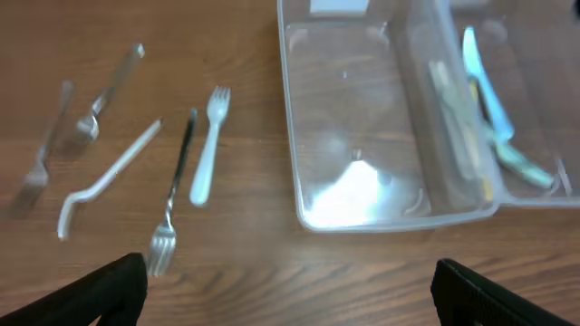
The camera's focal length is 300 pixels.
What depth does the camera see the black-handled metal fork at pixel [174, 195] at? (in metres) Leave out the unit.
0.346

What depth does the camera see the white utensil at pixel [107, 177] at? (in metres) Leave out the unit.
0.347

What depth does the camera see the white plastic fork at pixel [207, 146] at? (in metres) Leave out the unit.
0.365

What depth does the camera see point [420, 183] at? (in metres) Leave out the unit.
0.365

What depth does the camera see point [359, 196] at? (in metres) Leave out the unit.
0.356

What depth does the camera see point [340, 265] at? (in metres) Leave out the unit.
0.330

